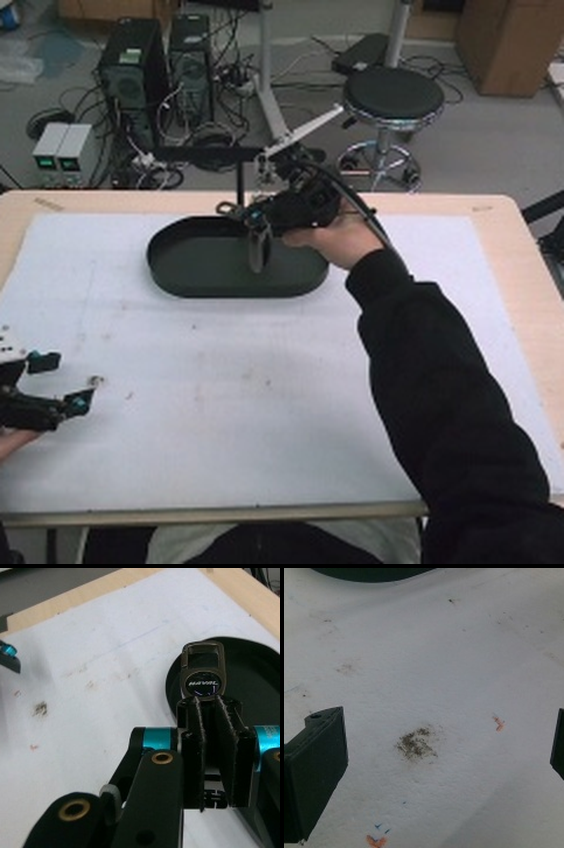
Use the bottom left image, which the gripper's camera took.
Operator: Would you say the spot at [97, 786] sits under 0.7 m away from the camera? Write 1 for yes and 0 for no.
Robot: 1
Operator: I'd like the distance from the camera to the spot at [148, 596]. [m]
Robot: About 0.442 m from the camera.
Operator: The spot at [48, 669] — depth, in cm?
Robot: Somewhere near 40.3 cm.
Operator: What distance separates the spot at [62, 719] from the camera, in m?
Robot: About 0.350 m.
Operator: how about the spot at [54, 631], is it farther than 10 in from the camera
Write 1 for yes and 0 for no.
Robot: 1
